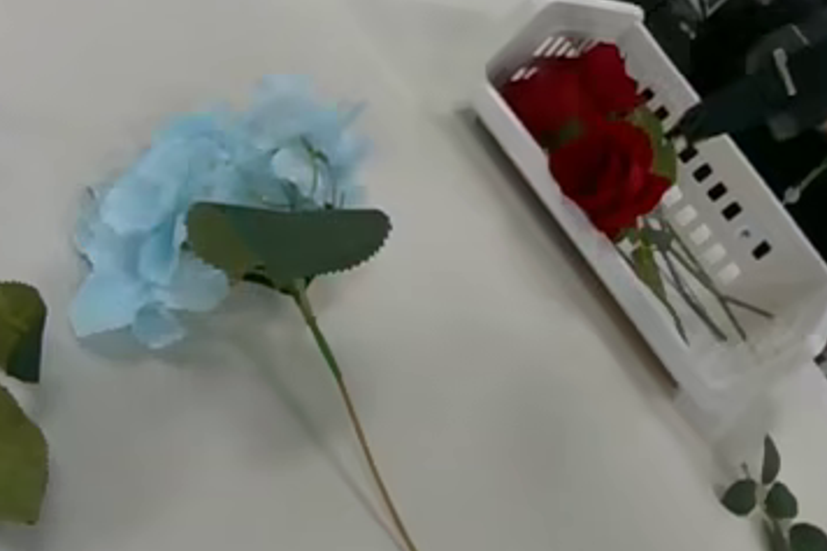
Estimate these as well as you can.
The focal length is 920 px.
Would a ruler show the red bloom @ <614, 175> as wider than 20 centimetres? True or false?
false
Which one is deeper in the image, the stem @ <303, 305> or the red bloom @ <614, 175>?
Farther: the red bloom
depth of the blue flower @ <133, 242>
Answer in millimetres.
I'd say 384 millimetres.
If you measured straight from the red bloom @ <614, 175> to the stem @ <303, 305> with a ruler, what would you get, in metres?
Just about 0.341 metres.
